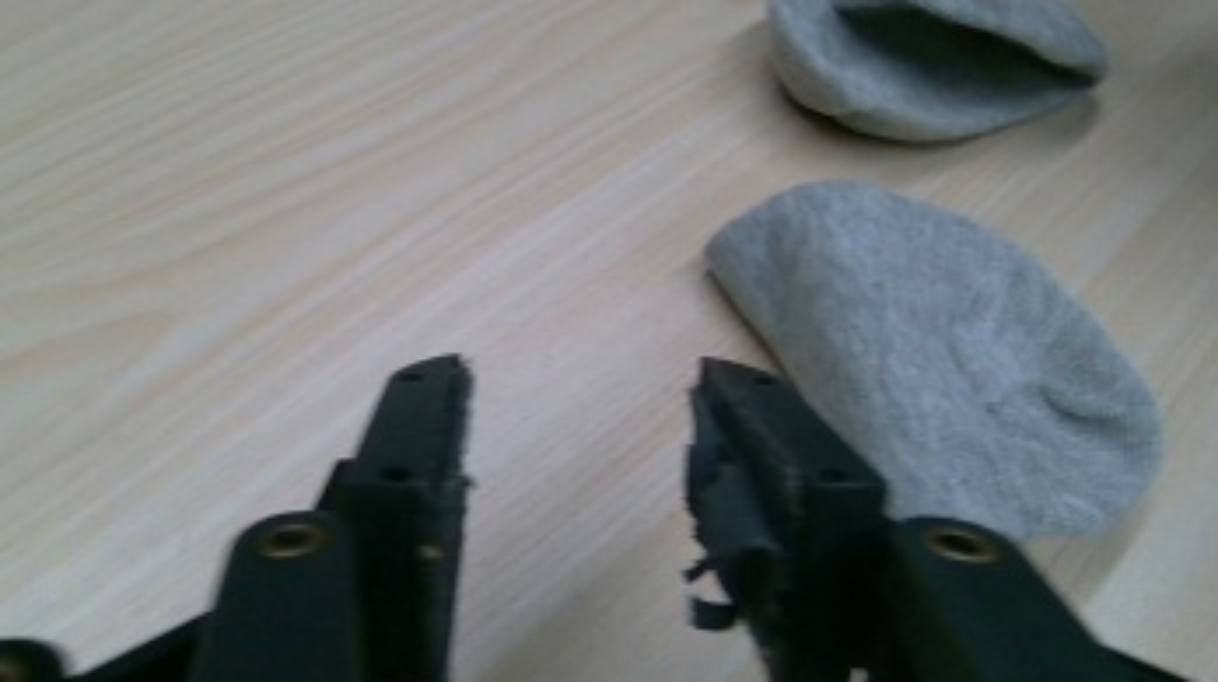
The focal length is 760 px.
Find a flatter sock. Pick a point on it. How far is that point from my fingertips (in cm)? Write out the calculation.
Where the fingertips would meet: at (583, 435), depth: about 11.4 cm
Flatter sock: at (946, 358), depth: about 14.7 cm
Forward = object depth - fingertip depth = 14.7 - 11.4 = 3.3 cm
Right of the fingertips: about 7.4 cm
Down from the fingertips: about -1.3 cm
Straight-line distance = sqrt(forward^2 + right^2 + down^2) = sqrt(3.3^2 + 7.4^2 + (-1.3)^2) = 8.2 cm
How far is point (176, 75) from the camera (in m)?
0.217
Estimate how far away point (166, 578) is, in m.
0.137
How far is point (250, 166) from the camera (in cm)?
19.7
